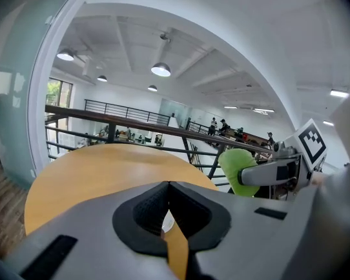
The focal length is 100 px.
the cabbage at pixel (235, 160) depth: 0.15m.
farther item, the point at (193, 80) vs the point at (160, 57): The point at (193, 80).
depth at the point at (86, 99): 4.78m.
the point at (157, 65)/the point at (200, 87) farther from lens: The point at (200, 87).
